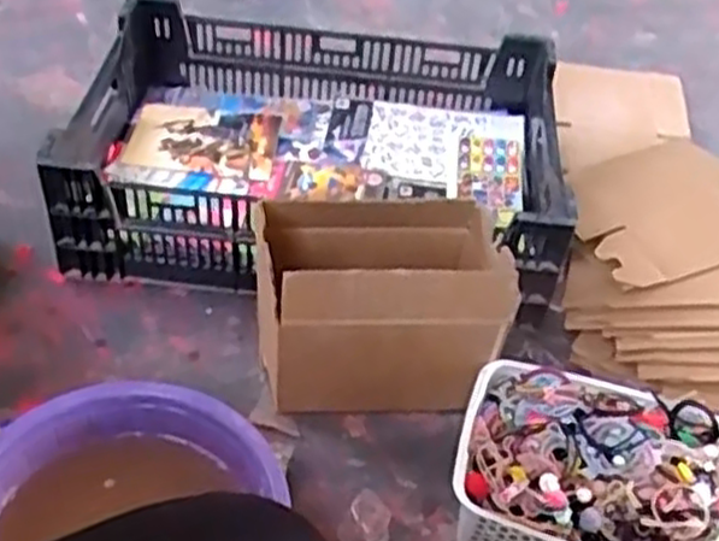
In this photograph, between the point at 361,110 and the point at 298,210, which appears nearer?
the point at 298,210

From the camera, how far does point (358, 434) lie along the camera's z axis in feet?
3.148

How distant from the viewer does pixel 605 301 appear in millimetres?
1029

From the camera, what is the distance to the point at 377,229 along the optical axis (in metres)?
0.912

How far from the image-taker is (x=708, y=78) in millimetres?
1532

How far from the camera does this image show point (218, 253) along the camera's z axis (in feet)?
3.363

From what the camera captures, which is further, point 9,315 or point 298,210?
point 9,315

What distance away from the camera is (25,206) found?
4.080ft

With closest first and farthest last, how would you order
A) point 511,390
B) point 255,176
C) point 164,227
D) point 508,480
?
point 508,480 < point 511,390 < point 164,227 < point 255,176

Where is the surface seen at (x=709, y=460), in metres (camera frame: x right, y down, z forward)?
(0.326, 0.177, 0.822)

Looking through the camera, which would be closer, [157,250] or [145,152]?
[157,250]

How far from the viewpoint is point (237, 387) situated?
99.7cm

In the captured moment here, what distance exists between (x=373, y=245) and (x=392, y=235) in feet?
0.070

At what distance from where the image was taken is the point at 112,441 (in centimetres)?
84.8

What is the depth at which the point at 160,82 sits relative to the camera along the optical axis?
1268mm

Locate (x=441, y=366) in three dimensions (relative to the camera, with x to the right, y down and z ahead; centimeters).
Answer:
(8.4, 9.9, 89.9)

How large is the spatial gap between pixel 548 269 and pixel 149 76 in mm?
641

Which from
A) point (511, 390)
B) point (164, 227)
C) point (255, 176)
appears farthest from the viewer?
point (255, 176)

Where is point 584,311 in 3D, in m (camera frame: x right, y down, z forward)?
(0.266, 0.048, 1.039)

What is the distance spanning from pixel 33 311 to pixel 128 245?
14.5 cm

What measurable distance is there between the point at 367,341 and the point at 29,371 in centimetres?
42.6

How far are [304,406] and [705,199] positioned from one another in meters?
0.573

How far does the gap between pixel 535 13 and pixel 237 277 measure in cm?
90.2
